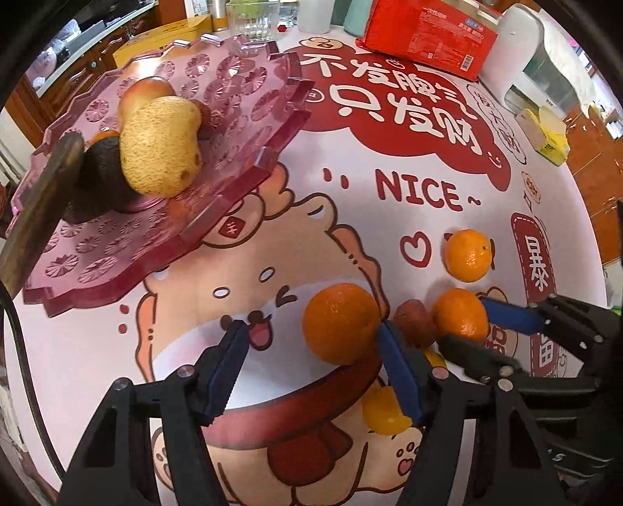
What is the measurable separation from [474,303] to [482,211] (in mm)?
131

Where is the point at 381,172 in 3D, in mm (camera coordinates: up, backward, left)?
(79, -190, -62)

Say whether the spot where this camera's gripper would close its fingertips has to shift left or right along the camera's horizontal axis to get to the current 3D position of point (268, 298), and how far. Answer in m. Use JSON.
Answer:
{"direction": "left", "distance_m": 0.026}

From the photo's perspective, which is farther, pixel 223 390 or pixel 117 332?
pixel 117 332

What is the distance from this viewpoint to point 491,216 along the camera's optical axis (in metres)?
0.197

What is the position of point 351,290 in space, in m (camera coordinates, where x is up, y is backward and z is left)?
(-0.014, -0.122, -0.021)

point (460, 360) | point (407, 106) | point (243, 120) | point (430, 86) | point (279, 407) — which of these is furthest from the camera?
point (430, 86)

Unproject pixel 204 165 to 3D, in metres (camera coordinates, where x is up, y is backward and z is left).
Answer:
(0.077, -0.162, 0.082)

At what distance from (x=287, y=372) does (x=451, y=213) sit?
0.189 m

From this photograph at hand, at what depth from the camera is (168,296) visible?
0.142 metres

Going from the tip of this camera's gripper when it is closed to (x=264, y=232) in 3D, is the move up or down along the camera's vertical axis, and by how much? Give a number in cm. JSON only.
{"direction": "up", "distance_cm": 5.6}

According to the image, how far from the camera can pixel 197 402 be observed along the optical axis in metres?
0.064

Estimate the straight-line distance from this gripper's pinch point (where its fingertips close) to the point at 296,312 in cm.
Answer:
2.1

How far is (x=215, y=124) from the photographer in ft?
0.576

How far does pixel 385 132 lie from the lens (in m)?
0.208

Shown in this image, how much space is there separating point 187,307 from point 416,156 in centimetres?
23.8

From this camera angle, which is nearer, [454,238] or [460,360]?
[460,360]

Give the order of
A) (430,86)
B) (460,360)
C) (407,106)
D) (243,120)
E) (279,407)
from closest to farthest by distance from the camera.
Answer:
(460,360), (279,407), (243,120), (407,106), (430,86)

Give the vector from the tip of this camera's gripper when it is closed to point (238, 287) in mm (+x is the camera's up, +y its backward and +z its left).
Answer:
(19, -19, 46)

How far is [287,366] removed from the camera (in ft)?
0.455

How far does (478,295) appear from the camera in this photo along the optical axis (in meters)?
0.169

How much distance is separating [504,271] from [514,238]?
0.175 feet

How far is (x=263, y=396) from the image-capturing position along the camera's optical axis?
0.131 metres

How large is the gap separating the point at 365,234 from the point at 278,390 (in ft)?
0.401

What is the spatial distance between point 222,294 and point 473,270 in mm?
177

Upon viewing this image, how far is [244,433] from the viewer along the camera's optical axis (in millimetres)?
122

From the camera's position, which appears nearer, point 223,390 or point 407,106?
point 223,390
